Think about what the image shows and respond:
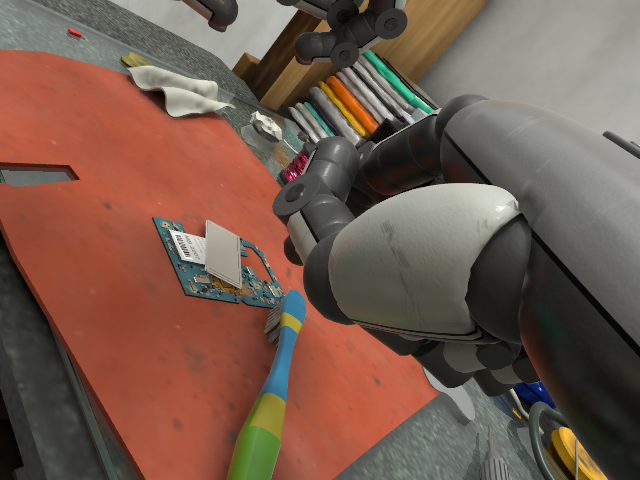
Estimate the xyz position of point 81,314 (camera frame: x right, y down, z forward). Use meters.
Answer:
(-0.075, 0.023, 0.174)

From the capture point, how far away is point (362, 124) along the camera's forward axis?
0.490m

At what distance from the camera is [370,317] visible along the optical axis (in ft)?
0.313

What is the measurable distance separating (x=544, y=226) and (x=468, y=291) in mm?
14

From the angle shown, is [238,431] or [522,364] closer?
[522,364]

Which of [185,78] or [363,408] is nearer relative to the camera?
[363,408]

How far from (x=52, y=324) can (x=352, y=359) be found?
0.466ft

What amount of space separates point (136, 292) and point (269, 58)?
13.62 inches

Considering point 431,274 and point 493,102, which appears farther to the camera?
point 493,102

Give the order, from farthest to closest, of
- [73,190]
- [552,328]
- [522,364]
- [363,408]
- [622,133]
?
[622,133], [363,408], [73,190], [522,364], [552,328]

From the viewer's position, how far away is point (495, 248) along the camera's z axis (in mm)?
76

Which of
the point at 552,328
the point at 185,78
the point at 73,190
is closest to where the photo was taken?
the point at 552,328

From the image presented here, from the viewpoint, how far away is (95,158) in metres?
0.242

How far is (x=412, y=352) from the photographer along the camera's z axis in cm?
12.7

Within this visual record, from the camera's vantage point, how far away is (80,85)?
0.920 feet

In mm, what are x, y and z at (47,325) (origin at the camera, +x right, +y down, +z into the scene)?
(-85, 27, 172)

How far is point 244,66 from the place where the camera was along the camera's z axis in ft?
1.648

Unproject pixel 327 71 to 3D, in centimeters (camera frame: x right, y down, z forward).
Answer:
(0.7, -16.4, 53.6)

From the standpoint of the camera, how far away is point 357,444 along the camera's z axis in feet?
0.723

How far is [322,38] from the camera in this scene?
218 millimetres

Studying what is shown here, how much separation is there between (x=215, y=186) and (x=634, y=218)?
0.837ft

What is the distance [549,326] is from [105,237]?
0.591 feet

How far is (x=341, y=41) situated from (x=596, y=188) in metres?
0.166
